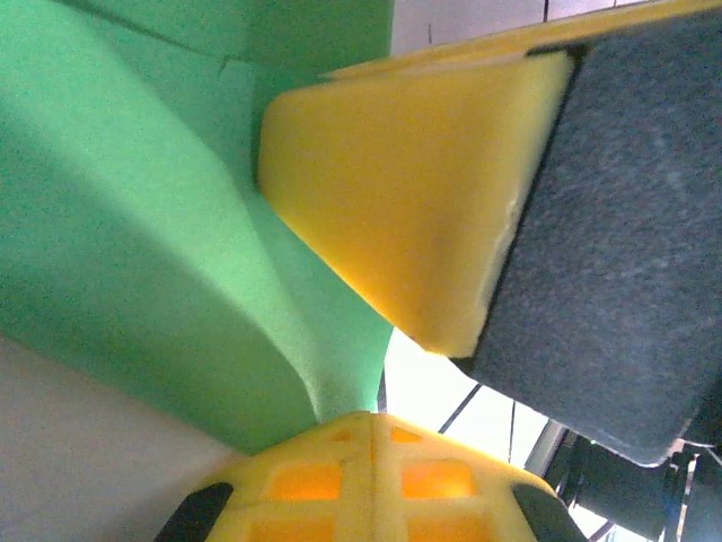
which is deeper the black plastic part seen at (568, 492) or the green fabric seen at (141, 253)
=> black plastic part
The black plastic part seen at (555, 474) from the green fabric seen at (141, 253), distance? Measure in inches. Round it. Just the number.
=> 14
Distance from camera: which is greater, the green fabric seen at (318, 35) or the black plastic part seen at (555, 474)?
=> black plastic part
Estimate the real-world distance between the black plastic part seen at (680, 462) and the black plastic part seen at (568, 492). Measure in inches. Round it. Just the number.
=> 3
